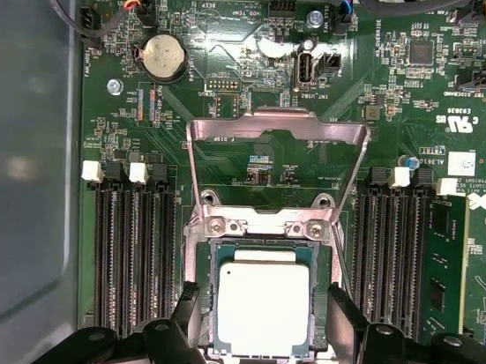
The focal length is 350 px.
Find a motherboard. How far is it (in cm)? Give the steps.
Position in the image: (428, 89)
Endpoints: (300, 355), (314, 3)
Apparent size = sqrt((314 - 300)**2 + (355 - 3)**2) = 352 px
Actual size ~ 17.0 cm
Distance from the camera = focal length * actual size / apparent size = 350 * 17.0 / 352 = 16.9 cm
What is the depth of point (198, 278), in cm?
17.1
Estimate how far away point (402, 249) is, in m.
0.17
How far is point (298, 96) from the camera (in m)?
0.17
